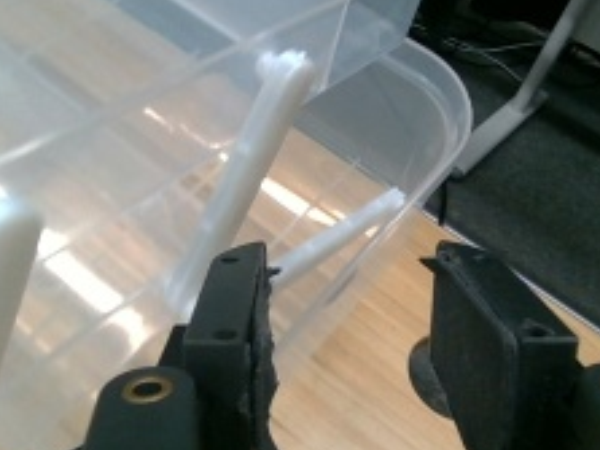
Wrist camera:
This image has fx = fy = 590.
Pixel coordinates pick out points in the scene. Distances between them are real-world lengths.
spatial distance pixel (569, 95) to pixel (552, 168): 0.36 m
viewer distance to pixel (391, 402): 0.28 m
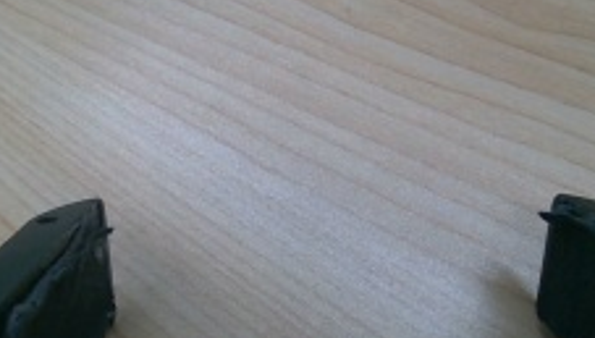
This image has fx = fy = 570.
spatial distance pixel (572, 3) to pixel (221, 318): 0.12 m
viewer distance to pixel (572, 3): 0.15 m
